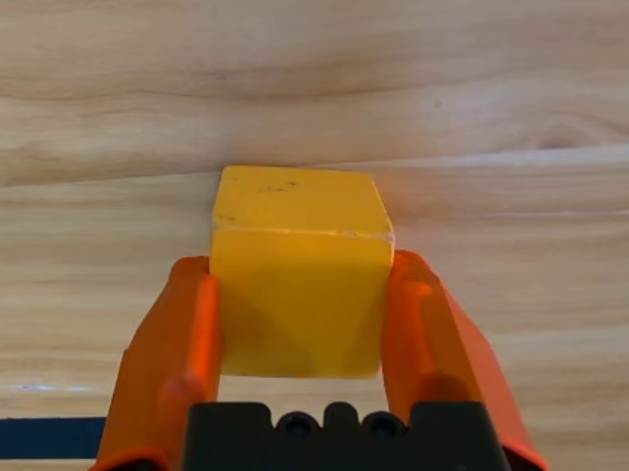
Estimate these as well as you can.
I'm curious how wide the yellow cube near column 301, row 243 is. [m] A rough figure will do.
Around 0.04 meters.
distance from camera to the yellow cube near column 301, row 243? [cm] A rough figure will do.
Around 13 centimeters.
